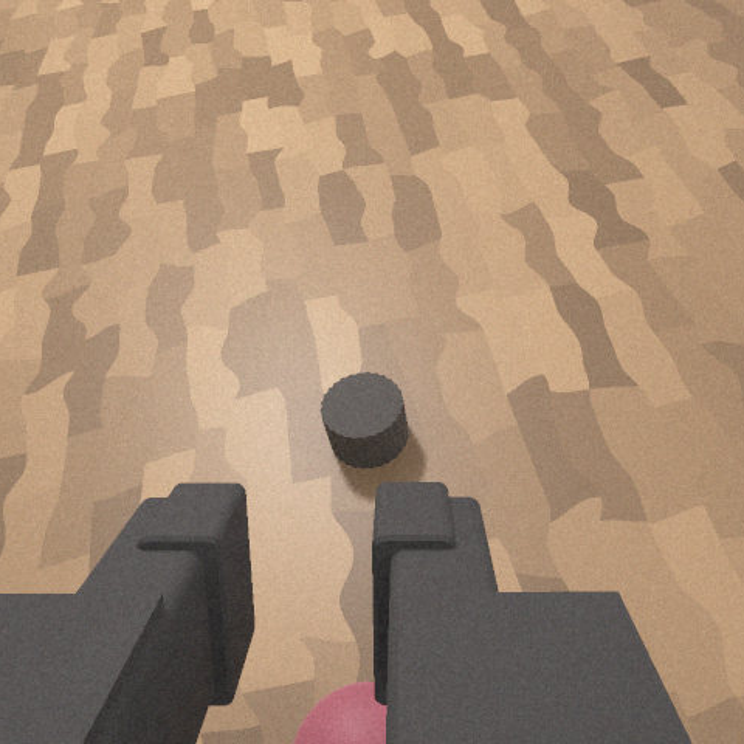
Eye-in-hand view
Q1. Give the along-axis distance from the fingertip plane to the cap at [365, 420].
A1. 17.4 centimeters

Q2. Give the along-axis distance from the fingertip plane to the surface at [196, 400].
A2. 21.9 centimeters

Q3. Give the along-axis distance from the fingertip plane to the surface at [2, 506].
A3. 18.2 centimeters

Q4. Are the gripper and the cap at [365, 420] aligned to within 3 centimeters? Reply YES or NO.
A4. NO

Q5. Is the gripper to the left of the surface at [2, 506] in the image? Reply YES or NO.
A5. NO

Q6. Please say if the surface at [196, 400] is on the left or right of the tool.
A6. Left

